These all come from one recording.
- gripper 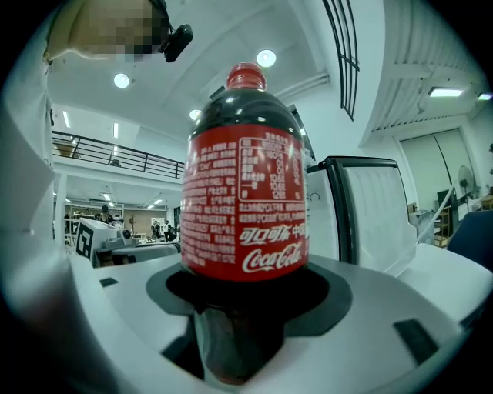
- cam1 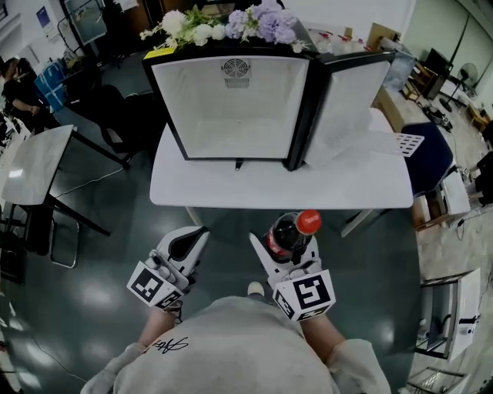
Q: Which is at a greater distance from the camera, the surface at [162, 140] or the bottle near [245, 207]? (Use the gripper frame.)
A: The surface at [162, 140]
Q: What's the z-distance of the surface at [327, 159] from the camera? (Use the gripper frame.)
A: 29.5cm
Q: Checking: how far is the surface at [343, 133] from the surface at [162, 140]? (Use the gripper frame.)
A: 556.5cm
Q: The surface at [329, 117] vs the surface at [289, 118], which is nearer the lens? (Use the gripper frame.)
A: The surface at [289, 118]
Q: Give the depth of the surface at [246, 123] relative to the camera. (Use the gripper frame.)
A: 6.5cm
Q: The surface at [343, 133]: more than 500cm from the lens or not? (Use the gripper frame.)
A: No
